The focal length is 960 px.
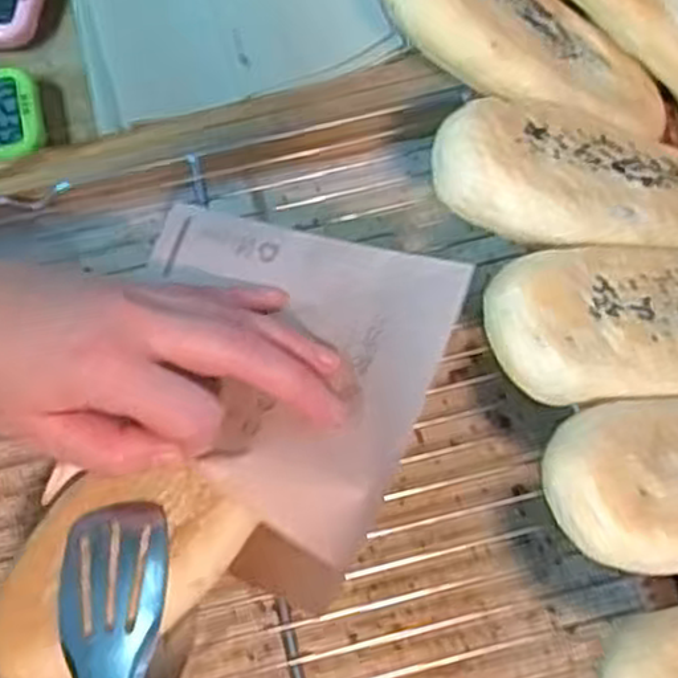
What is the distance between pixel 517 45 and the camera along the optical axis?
413 mm

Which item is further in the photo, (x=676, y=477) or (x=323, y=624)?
(x=323, y=624)

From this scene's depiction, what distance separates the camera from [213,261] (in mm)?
432

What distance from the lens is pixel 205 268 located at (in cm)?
43.1

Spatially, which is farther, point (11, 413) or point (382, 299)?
point (382, 299)

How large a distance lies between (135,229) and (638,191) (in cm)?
24.6

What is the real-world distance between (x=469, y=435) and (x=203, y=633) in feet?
0.522

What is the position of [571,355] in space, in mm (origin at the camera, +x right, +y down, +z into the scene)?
(86, 6, 357)

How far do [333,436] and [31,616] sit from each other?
13.0cm

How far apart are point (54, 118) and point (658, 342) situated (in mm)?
388

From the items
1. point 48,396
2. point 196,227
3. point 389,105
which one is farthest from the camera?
point 389,105

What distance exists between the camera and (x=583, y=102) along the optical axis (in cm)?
41.9

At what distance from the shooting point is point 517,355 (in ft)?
1.177

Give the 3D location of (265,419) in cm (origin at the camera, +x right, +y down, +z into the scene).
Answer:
(-2.9, 3.1, 37.7)

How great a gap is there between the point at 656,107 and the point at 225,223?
0.212m

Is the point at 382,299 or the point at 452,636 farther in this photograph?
the point at 452,636

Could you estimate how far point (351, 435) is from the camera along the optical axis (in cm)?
38.0

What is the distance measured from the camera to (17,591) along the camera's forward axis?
1.205 feet

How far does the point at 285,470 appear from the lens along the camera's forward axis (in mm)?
366

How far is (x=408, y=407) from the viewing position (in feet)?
1.244

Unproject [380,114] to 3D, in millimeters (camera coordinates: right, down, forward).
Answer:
(22, -120, 505)

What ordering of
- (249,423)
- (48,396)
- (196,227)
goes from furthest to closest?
(196,227) > (249,423) > (48,396)

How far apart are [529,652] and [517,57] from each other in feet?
0.887
